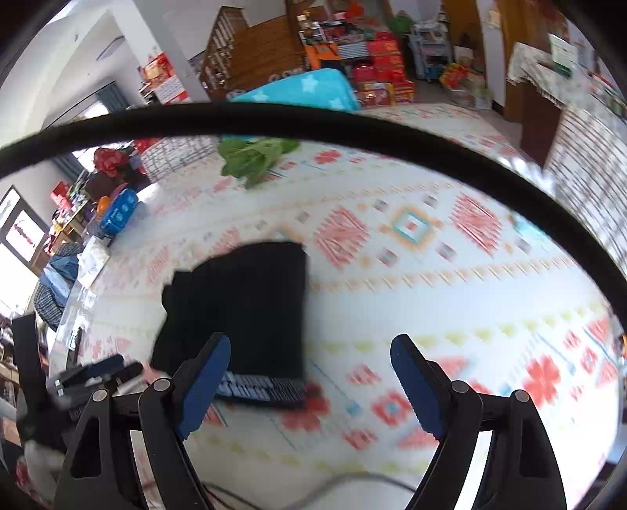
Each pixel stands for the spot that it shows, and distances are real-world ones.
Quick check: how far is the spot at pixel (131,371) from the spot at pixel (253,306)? 166 millimeters
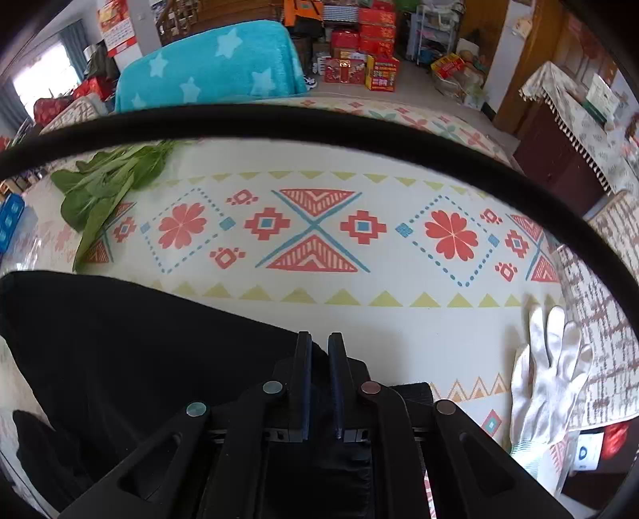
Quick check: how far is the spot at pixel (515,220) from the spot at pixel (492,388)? 180 millimeters
